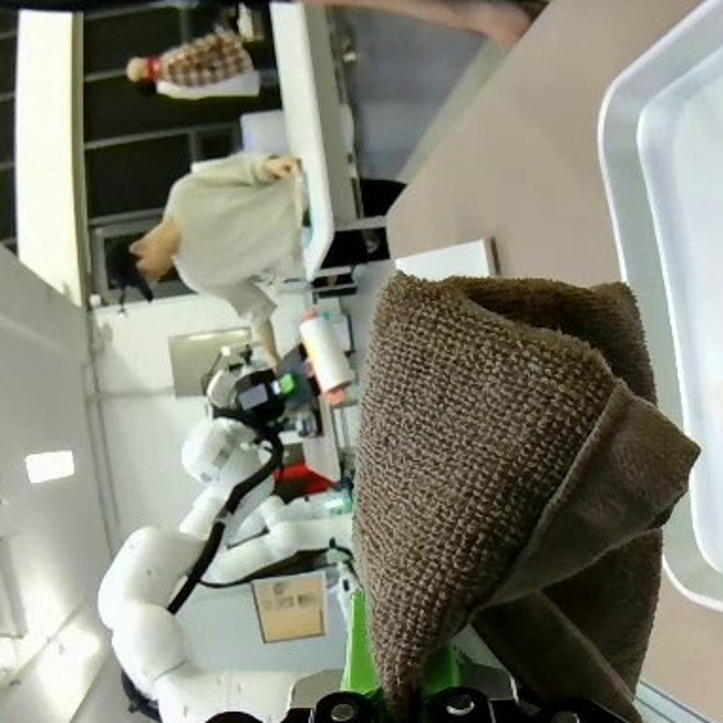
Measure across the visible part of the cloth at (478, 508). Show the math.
Physical size ≈ 5.6 cm
Opposite edges: (357, 503), (667, 516)
Size in pixels = √((667 - 357)² + (516 - 503)²) = 310 px
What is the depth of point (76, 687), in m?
3.811
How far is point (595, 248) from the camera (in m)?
0.541
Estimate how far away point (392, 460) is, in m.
0.118
